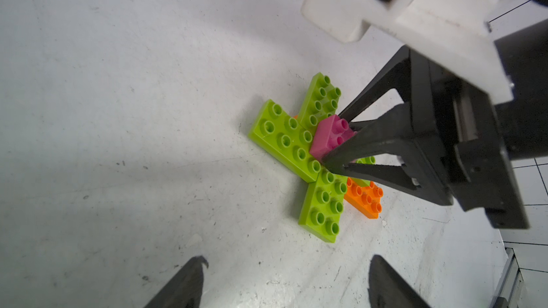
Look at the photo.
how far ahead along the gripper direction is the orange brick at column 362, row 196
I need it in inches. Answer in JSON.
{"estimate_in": 3.9}
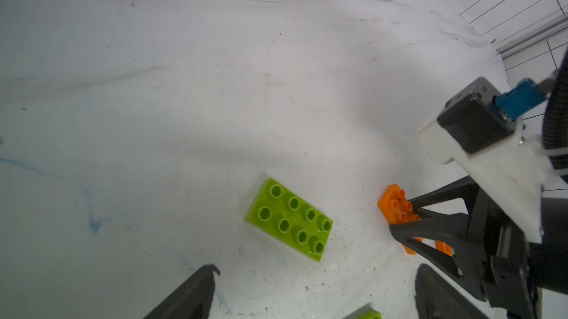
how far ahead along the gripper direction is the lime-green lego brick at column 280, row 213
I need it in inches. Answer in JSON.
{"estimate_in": 2.1}
